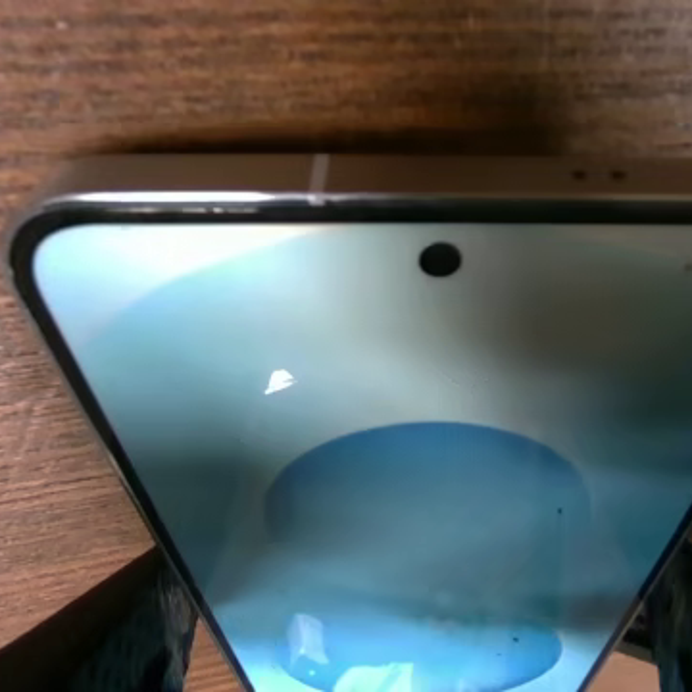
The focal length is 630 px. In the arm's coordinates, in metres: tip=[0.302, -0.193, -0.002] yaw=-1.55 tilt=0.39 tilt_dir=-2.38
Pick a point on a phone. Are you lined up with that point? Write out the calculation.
Phone: pixel (425, 364)
Going straight down, the gripper lands at: (423, 568)
Gap right in the image: about -0.001 m
Gap up in the image: about 0.049 m
Image right, in the arm's axes = (cos(yaw), sin(yaw)) = (cos(-1.55), sin(-1.55)) = (0.021, -1.000)
Image up, in the arm's axes = (-sin(yaw), cos(yaw)) = (1.000, 0.021)
Move = gap right * image right + gap up * image up = -0.001 * (0.021, -1.000) + 0.049 * (1.000, 0.021) = (0.049, 0.002) m
Goal = tip + move = (0.302, -0.193) + (0.049, 0.002) = (0.351, -0.191) m
Distance to move = sqrt(0.049^2 + 0.002^2) = 0.049 m
Lined up (within 0.02 m)? 0.049 >= 0.02, so no
